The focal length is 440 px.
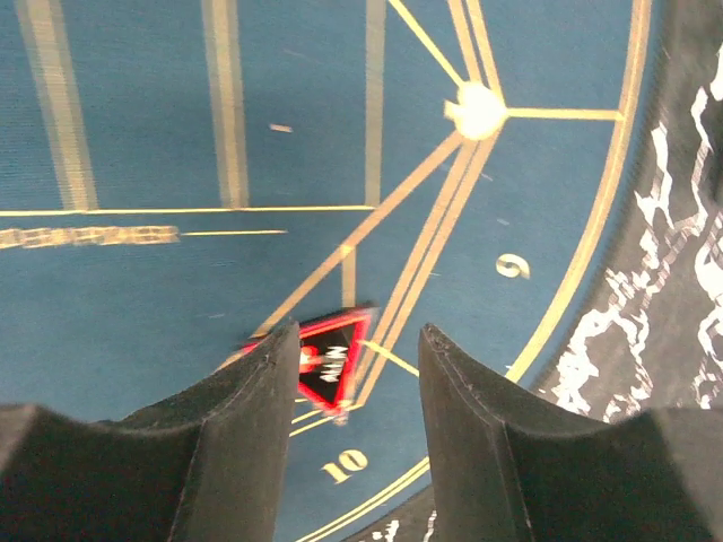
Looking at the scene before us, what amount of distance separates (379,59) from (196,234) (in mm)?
107

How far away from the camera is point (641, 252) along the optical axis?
24.0 cm

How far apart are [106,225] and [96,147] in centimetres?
3.2

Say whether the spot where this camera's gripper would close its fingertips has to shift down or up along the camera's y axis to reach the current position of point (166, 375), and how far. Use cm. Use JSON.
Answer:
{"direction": "down", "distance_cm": 2.9}

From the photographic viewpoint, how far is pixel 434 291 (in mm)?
222

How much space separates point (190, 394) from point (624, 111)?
0.22 metres

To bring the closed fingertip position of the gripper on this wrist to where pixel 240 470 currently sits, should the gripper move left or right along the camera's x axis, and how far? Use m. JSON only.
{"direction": "left", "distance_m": 0.022}

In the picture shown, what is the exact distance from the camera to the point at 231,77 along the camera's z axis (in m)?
0.17

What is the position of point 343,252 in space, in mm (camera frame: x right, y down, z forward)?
(-8, -11, 207)

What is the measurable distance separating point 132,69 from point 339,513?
25.2 cm

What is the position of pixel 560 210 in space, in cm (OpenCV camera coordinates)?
(9.8, -3.2, 21.8)

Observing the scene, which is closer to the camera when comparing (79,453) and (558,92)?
(79,453)

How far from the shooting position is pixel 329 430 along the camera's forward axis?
0.24 meters

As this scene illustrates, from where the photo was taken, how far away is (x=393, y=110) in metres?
0.19

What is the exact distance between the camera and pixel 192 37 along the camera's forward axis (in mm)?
167

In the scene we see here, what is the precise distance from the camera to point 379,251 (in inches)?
8.24

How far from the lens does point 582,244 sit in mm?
227

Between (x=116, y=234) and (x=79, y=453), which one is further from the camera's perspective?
(x=116, y=234)

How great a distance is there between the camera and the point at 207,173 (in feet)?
0.61

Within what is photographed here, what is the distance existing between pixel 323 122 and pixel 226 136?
0.132 ft

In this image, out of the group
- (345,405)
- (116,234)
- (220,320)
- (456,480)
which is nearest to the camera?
(456,480)

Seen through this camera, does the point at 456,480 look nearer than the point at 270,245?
Yes

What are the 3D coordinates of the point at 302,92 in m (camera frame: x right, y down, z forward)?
(-0.024, -0.075, 0.180)

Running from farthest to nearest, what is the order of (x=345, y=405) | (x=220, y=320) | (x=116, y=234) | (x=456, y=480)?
(x=345, y=405) > (x=220, y=320) > (x=116, y=234) > (x=456, y=480)

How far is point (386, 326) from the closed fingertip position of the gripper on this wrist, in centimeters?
7.6

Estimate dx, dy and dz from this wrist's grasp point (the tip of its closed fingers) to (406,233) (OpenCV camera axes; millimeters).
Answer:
(22, -40, 59)

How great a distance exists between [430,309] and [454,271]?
0.075 feet
